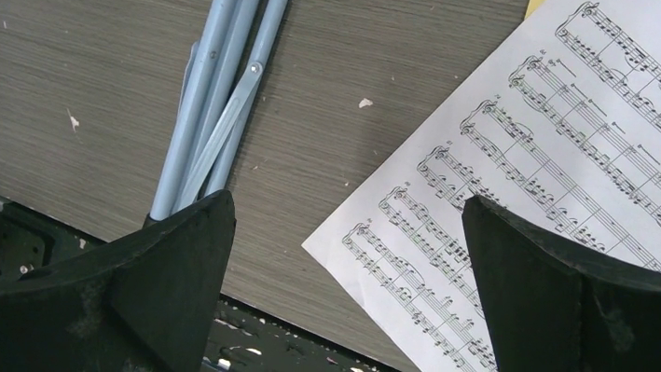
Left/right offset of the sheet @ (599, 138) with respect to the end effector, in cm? 16.3 cm right
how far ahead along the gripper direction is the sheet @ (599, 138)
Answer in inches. 3.7 in
